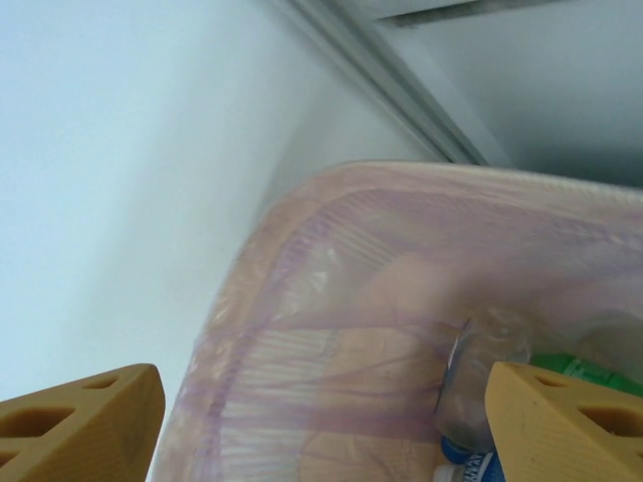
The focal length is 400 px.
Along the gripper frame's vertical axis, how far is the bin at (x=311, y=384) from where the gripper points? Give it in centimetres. down 14cm
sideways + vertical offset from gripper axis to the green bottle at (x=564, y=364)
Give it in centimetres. right 19cm, down 15cm
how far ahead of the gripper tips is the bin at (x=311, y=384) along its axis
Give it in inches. 5in
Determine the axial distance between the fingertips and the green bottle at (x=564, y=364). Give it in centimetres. 17cm
